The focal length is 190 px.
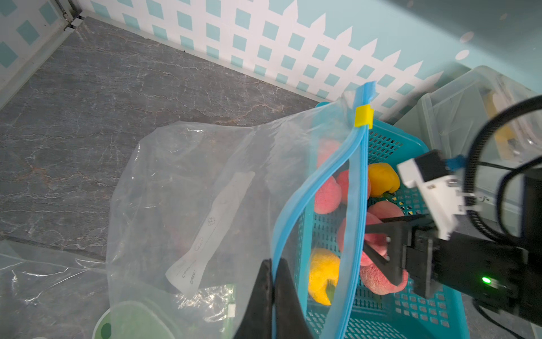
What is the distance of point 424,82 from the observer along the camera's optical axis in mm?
468

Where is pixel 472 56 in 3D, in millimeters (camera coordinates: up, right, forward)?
(214, 426, 404)

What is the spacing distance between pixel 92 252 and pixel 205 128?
24.1 centimetres

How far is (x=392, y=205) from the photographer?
0.368 meters

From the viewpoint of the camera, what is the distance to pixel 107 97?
34.2 cm

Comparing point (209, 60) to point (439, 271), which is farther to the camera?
point (209, 60)

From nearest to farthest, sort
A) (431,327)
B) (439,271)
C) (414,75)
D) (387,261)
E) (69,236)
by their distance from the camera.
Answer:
(439,271) < (387,261) < (69,236) < (431,327) < (414,75)

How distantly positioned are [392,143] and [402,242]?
24.2cm

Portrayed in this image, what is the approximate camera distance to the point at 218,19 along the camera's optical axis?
15.64 inches

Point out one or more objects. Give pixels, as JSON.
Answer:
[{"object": "clear zip-top bag", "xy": [190, 182]}, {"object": "yellow slider", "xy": [364, 117]}]

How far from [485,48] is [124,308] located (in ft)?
2.487

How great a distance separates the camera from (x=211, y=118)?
1.272ft

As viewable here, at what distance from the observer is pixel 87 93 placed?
334 millimetres

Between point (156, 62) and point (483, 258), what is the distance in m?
0.571

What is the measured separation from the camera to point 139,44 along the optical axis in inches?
15.78

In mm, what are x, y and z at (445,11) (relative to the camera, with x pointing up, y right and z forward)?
(260, 312, 343)

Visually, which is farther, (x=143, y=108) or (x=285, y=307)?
(x=143, y=108)

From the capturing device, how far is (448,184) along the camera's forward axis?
19.8 centimetres
